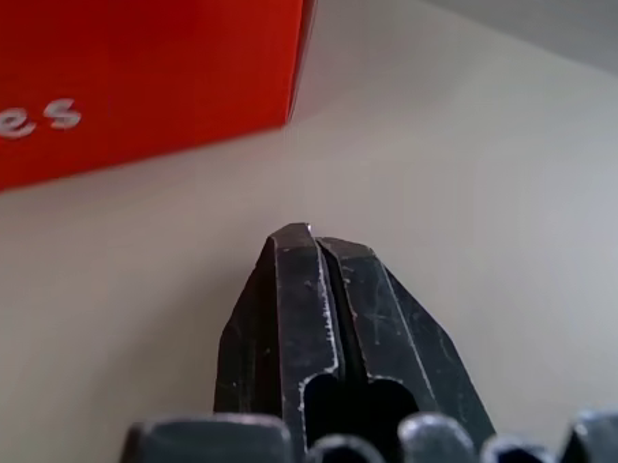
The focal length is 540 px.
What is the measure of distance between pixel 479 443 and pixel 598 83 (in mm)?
127

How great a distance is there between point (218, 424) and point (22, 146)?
7.9cm

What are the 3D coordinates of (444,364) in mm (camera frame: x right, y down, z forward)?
(16, 16, 65)

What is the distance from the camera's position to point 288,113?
12.7cm

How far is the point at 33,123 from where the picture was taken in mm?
101

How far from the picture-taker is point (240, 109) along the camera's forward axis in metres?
0.119

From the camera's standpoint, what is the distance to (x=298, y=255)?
0.252ft

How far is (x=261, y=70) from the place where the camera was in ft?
0.369

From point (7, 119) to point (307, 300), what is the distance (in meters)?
0.070

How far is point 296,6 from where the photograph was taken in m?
0.102

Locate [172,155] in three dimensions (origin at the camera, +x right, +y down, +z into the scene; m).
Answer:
(-0.031, -0.017, 0.121)

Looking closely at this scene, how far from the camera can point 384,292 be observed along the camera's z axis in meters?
0.072

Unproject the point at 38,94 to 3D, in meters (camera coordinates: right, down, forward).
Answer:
(-0.050, -0.025, 0.095)

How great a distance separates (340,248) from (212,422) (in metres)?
0.035

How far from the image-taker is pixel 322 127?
0.125 metres

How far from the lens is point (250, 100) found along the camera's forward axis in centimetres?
11.8
